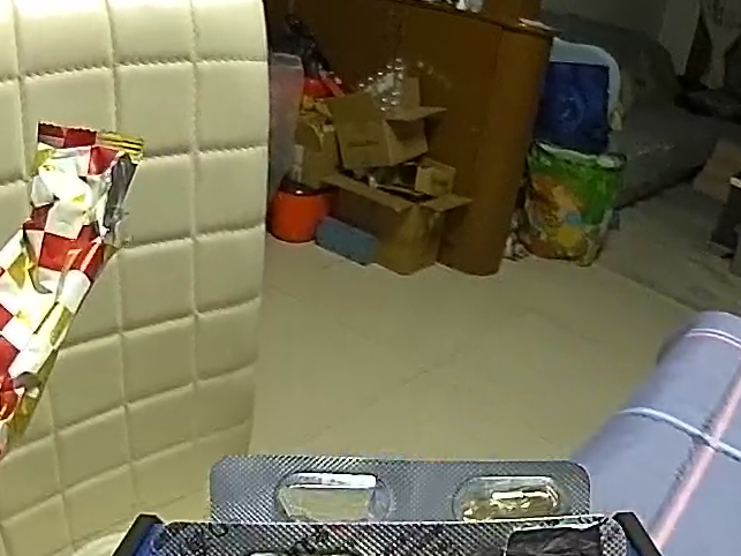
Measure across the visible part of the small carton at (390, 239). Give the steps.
Physical size ≈ 25.0 cm
Opposite edges: (385, 266), (399, 194)
Apparent size = √((399 − 385)² + (266 − 194)²) = 73 px
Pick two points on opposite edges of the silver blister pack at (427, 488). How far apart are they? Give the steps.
Physical size ≈ 7.1 cm
Opposite edges: (210, 488), (589, 488)
Apparent size = 589 − 210 = 379 px
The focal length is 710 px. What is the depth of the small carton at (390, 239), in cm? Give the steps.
Distance = focal length × physical size / apparent size = 710 × 25.0 / 73 = 243.2 cm
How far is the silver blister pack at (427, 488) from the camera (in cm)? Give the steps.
Distance = focal length × physical size / apparent size = 710 × 7.1 / 379 = 13.3 cm
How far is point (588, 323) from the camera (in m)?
2.309
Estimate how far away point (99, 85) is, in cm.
42.2
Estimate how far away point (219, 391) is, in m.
0.607
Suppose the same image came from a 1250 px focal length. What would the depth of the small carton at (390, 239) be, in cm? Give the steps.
Distance = focal length × physical size / apparent size = 1250 × 25.0 / 73 = 428.1 cm
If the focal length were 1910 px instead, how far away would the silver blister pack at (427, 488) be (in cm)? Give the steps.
Distance = focal length × physical size / apparent size = 1910 × 7.1 / 379 = 35.8 cm
